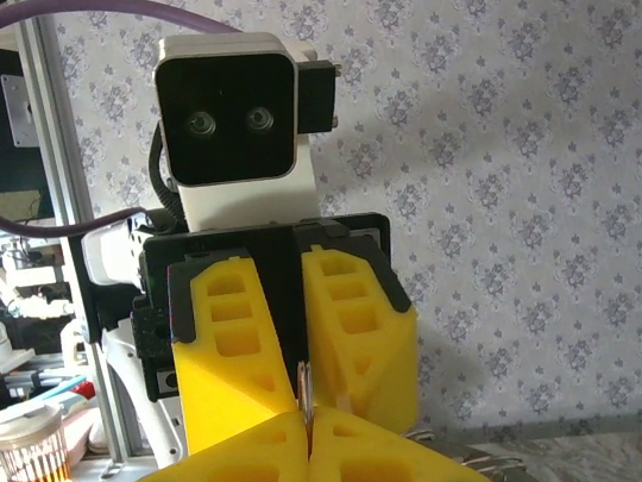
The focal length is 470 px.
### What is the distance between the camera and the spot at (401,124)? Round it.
66 cm, roughly.

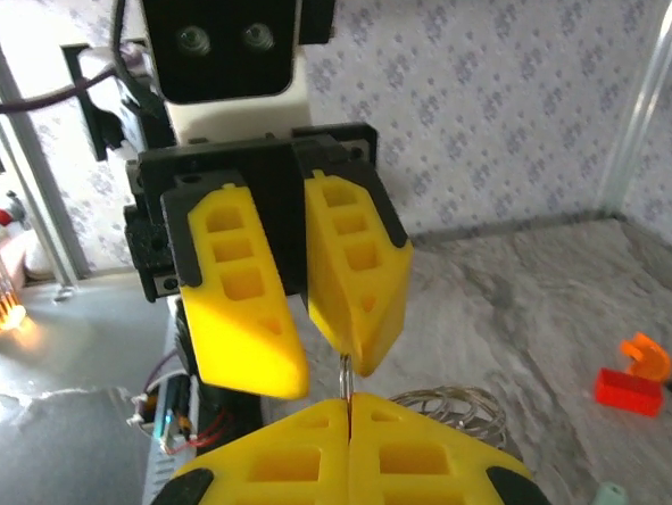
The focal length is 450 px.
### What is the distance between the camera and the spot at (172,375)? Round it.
56 cm, roughly.

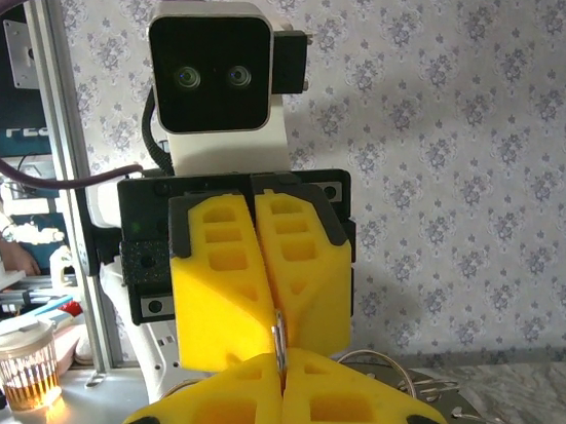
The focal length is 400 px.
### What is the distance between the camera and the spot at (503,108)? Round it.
64 cm, roughly.

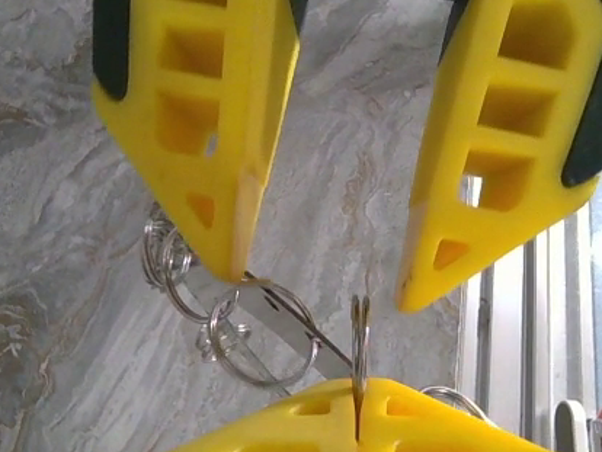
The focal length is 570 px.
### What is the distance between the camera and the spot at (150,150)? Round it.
10 cm, roughly.

